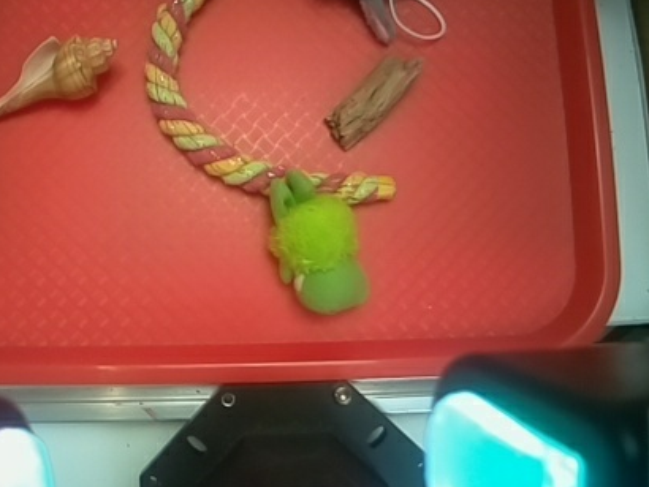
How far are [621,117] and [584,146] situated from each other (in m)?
0.05

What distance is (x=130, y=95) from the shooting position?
0.896ft

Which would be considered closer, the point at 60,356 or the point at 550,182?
the point at 60,356

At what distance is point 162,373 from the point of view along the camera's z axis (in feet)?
0.82

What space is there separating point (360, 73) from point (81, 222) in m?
0.17

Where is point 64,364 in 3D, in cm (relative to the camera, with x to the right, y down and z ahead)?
(-12.9, 6.1, 24.4)

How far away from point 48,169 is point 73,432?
0.465 ft

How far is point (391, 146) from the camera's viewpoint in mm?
296

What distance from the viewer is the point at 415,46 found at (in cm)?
30.5

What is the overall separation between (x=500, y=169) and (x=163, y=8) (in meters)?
0.21

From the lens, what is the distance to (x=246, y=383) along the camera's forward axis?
0.847 ft

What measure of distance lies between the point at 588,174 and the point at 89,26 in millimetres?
291

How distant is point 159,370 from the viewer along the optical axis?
0.25m

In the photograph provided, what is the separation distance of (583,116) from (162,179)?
0.24 meters

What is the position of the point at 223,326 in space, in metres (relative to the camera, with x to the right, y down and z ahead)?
(-0.052, 0.044, 0.271)

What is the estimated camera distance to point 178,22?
0.27m

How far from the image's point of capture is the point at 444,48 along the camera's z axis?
0.31 m

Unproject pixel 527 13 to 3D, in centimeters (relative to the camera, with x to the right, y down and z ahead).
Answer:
(12.1, -13.6, 32.1)

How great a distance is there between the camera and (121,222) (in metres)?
0.27
